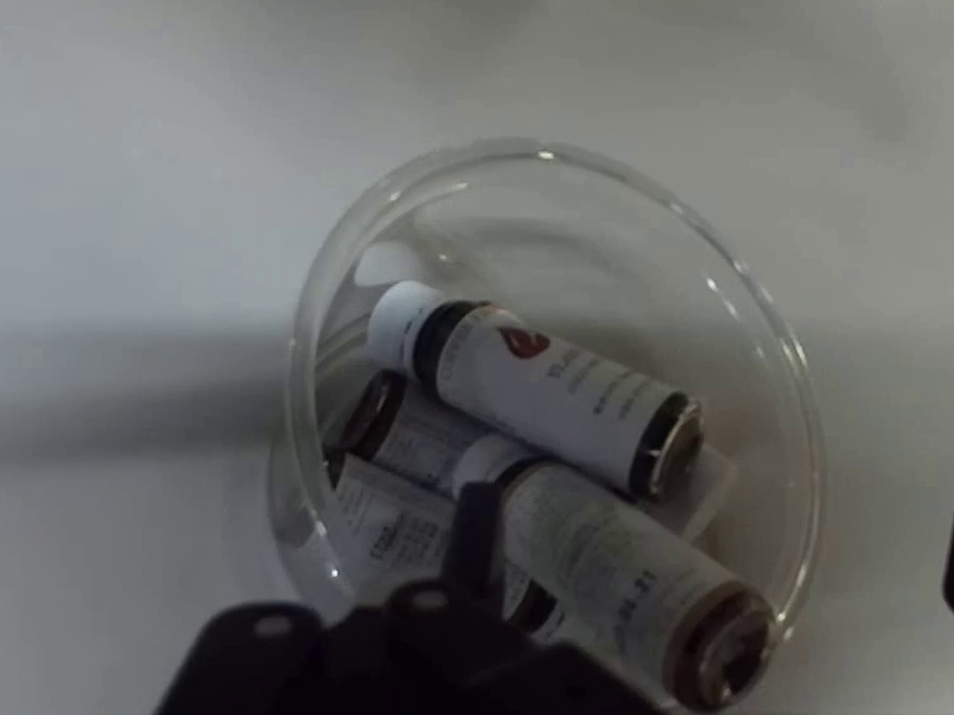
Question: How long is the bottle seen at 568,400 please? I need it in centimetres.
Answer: 7.9

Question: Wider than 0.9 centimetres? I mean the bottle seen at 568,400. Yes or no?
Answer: Yes

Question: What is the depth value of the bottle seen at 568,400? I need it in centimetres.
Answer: 19.1

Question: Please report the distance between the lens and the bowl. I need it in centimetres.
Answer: 28.0

